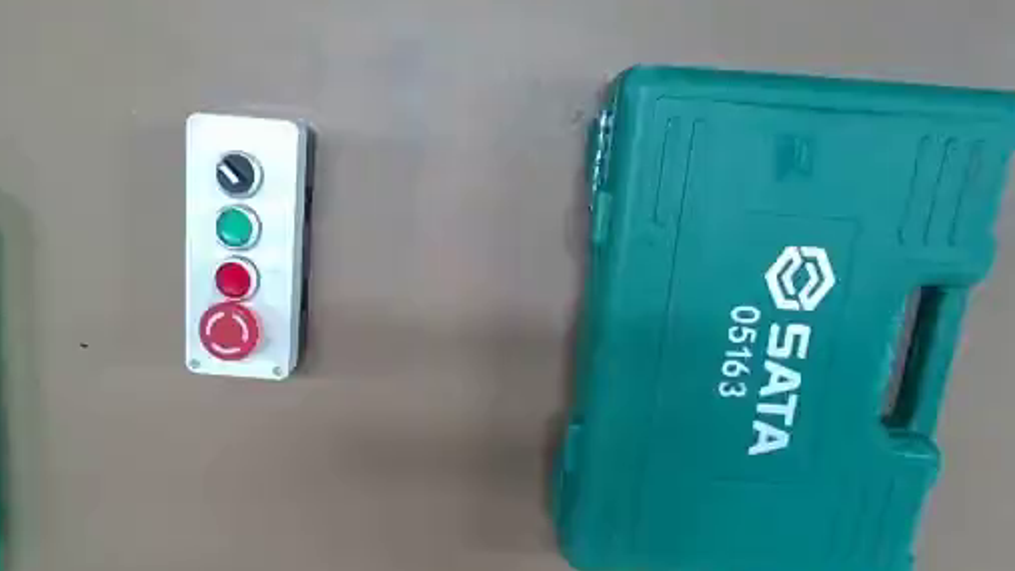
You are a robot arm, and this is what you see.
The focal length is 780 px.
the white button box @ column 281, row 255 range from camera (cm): 50.6
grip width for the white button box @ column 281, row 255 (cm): 7.9
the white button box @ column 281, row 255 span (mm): 167
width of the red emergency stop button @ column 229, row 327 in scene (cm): 3.9
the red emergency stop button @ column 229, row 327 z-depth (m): 0.508
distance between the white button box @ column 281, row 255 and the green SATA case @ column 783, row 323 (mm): 331
